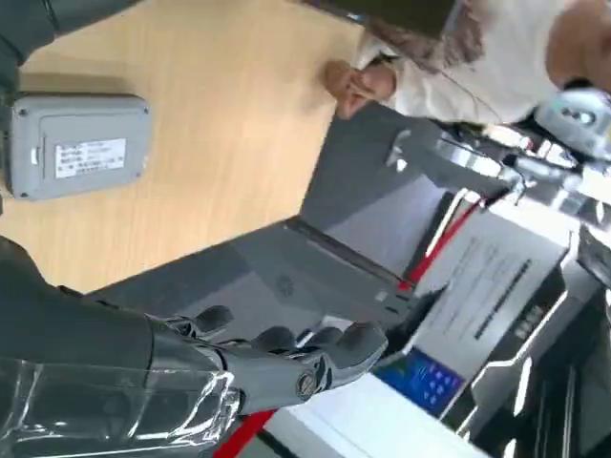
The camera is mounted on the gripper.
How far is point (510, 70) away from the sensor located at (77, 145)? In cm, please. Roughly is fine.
About 86 cm.
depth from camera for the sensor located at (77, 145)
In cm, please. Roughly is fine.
Somewhere near 33 cm.
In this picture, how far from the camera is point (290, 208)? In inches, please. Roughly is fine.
31 in.
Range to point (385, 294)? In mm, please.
Close to 1552 mm.
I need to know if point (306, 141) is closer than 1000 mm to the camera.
Yes.
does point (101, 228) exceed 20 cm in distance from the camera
Yes.
